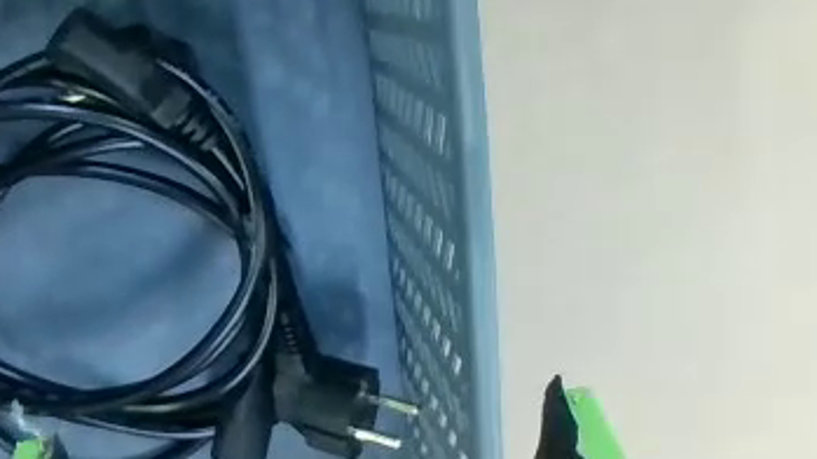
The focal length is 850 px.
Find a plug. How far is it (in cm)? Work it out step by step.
Location: (331, 399)
Endpoints: (328, 453), (353, 363)
Apparent span = sqrt((353 - 328)^2 + (453 - 363)^2) = 93 px
True span ≈ 3.5 cm
Distance from the camera = focal length * true span / apparent span = 850 * 3.5 / 93 = 32.0 cm
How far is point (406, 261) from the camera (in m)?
0.31
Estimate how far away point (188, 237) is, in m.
0.34
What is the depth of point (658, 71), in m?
0.33
